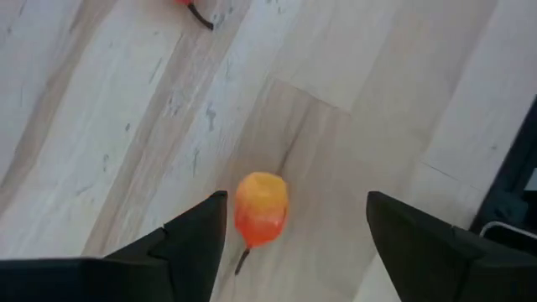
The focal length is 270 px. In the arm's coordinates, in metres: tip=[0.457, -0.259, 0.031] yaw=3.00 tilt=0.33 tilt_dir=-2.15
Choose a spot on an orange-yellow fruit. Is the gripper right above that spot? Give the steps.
Orange-yellow fruit: at (261, 208)
Spot straight below the gripper: (288, 194)
Gap right in the image: about -0.013 m
Gap up in the image: about -0.006 m
Image right, in the arm's axes = (cos(yaw), sin(yaw)) = (cos(3.00), sin(3.00)) = (-0.990, 0.141)
Image up, in the arm's axes = (-sin(yaw), cos(yaw)) = (-0.141, -0.990)
Move = gap right * image right + gap up * image up = -0.013 * (-0.990, 0.141) + (-0.006) * (-0.141, -0.990) = (0.014, 0.004) m
Target = tip + move = (0.457, -0.259) + (0.014, 0.004) = (0.471, -0.255) m
Distance to move = sqrt(0.014^2 + 0.004^2) = 0.015 m
Lined up (within 0.02 m)? 0.015 < 0.02, so yes
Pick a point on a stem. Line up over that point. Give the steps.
Stem: at (198, 16)
Spot straight below the gripper: (288, 194)
Gap right in the image: about -0.042 m
Gap up in the image: about 0.086 m
Image right, in the arm's axes = (cos(yaw), sin(yaw)) = (cos(3.00), sin(3.00)) = (-0.990, 0.141)
Image up, in the arm's axes = (-sin(yaw), cos(yaw)) = (-0.141, -0.990)
Move = gap right * image right + gap up * image up = -0.042 * (-0.990, 0.141) + 0.086 * (-0.141, -0.990) = (0.029, -0.091) m
Target = tip + move = (0.457, -0.259) + (0.029, -0.091) = (0.486, -0.350) m
Distance to move = sqrt(0.029^2 + (-0.091)^2) = 0.096 m
Lined up to begin with (within 0.02 m)? 0.096 >= 0.02, so no
